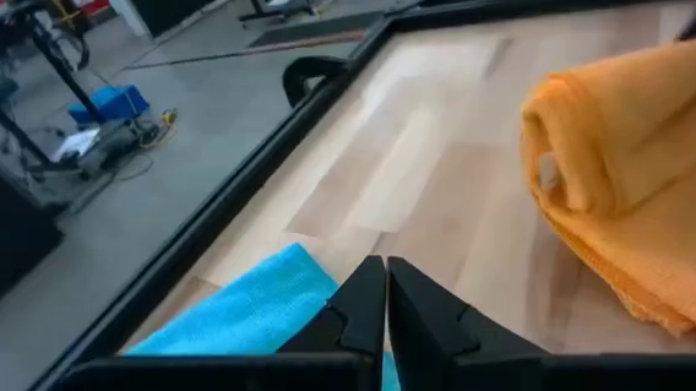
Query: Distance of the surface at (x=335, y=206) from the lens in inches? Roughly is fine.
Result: Somewhere near 12 in.
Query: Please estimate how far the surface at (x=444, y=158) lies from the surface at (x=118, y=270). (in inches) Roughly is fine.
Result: approx 77 in
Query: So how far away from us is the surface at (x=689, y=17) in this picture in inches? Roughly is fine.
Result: 13 in.
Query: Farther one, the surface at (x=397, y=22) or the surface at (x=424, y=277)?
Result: The surface at (x=397, y=22), it's more distant.
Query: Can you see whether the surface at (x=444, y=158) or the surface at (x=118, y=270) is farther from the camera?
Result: That would be the surface at (x=118, y=270).
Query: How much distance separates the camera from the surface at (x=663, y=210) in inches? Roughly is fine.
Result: Its depth is about 7 in.
